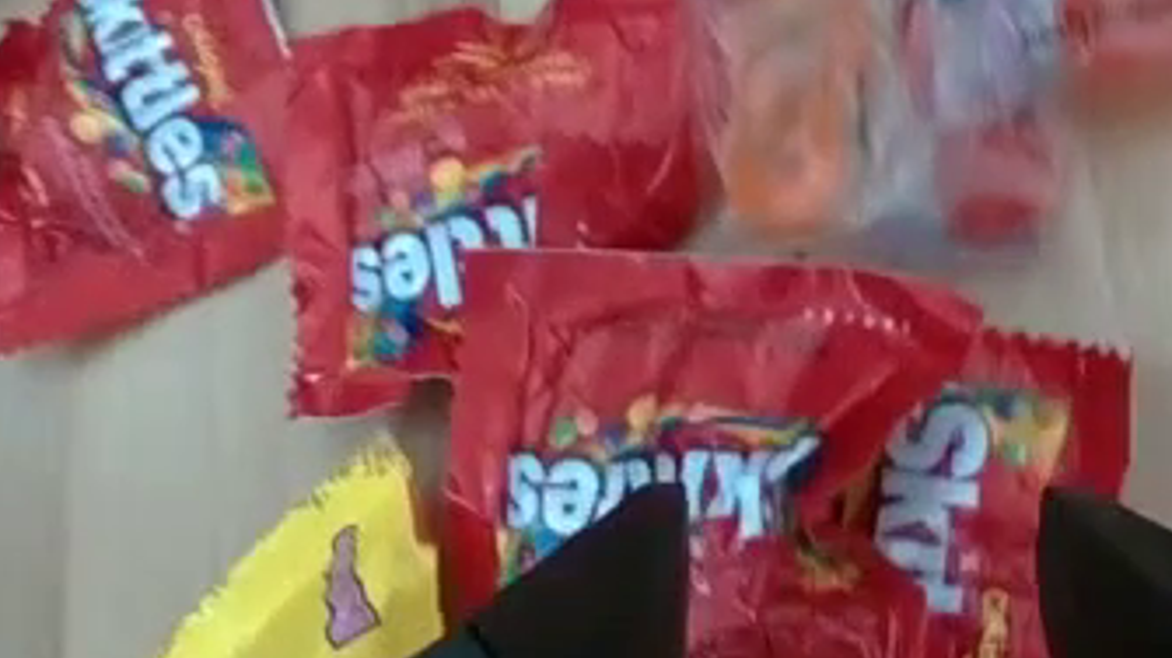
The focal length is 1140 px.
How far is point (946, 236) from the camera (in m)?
0.165
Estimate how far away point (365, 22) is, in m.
0.210
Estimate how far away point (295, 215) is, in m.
0.191
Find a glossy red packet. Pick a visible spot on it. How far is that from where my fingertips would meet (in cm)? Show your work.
Where the fingertips would meet: at (869, 520), depth ≈ 10.9 cm
Glossy red packet: at (491, 131), depth ≈ 18.1 cm
Forward = object depth - fingertip depth = 18.1 - 10.9 = 7.2 cm
Right of the fingertips ≈ -5.3 cm
Down from the fingertips ≈ -5.0 cm
Straight-line distance = √(forward² + right² + down²) = √(7.2² + (-5.3)² + (-5.0)²) = 10.2 cm
